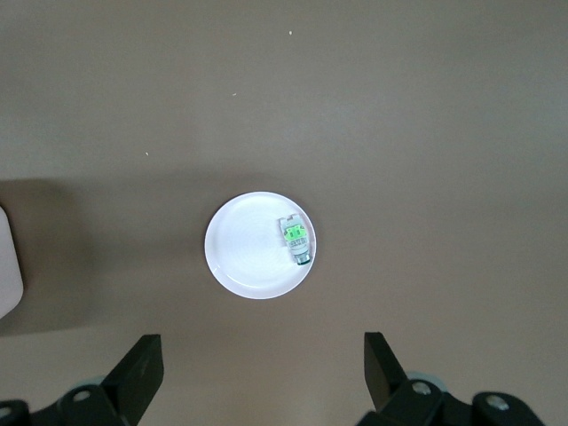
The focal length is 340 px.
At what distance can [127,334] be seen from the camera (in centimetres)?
59.3

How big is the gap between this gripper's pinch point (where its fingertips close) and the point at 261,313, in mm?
459

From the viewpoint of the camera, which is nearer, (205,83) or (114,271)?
(205,83)

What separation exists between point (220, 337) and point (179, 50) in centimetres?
48.0

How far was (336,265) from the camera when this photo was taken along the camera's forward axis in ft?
1.977

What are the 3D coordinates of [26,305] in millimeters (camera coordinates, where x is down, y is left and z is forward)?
(153, 435, 569)

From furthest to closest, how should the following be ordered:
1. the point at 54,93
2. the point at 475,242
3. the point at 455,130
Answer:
the point at 475,242 → the point at 455,130 → the point at 54,93

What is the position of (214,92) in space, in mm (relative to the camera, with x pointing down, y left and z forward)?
(-190, 112, 534)

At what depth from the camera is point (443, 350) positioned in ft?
2.136

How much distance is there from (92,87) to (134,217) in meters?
0.209

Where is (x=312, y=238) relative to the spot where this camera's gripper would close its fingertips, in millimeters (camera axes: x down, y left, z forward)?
(-20, -55, 408)

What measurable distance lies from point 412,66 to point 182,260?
0.495m

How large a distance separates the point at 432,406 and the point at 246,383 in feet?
1.979

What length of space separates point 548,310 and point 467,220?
256 mm

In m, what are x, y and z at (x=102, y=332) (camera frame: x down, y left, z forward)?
(0.204, 0.317, 0.588)

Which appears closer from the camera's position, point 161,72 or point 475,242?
point 161,72

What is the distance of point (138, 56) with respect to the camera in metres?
0.516

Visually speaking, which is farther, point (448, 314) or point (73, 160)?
point (448, 314)

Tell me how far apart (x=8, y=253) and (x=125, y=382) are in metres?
0.549

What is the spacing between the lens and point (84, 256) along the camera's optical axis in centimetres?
56.3

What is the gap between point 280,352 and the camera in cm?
62.3

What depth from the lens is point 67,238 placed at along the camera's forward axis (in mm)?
555

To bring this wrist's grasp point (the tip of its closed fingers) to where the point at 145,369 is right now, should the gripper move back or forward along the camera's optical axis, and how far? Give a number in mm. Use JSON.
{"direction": "back", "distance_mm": 33}

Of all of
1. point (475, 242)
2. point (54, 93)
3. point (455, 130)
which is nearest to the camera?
point (54, 93)

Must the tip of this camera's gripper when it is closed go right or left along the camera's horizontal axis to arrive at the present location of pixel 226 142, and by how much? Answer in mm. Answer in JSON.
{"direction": "left", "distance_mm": 84}

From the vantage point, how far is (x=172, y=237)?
0.570 m

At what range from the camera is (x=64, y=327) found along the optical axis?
58.1cm
